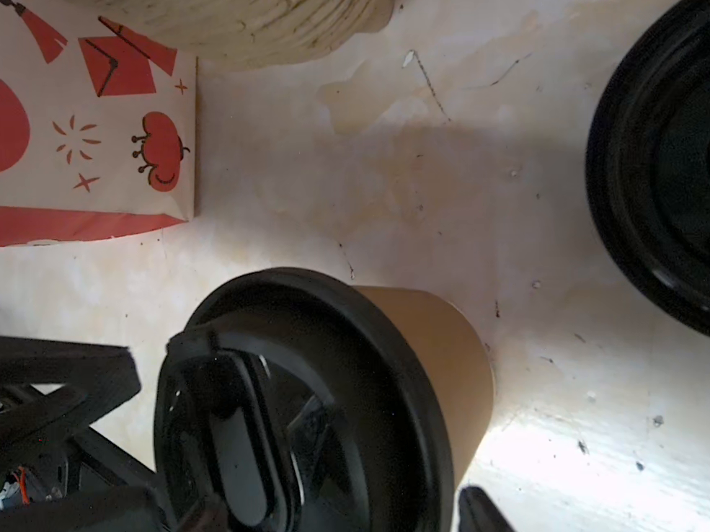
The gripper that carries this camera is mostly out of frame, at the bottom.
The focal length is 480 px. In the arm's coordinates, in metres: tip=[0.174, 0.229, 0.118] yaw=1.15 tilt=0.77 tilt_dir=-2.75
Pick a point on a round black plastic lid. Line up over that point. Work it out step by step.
Round black plastic lid: at (303, 449)
Spot straight below the gripper: (362, 508)
Offset right in the image ≈ -0.016 m
Offset up in the image ≈ 0.008 m
Image right, in the arm's axes = (cos(yaw), sin(yaw)) = (cos(1.15), sin(1.15)) = (0.408, 0.913)
Image up, in the arm's axes = (-sin(yaw), cos(yaw)) = (-0.913, 0.408)
Move = offset right × image right + offset up × image up = -0.016 × (0.408, 0.913) + 0.008 × (-0.913, 0.408) = (-0.014, -0.011) m
Target = tip + move = (0.174, 0.229) + (-0.014, -0.011) = (0.160, 0.218) m
Length of the move = √((-0.014)² + (-0.011)²) = 0.018 m
Lined up before moving (within 0.02 m)? 0.018 < 0.02, so yes
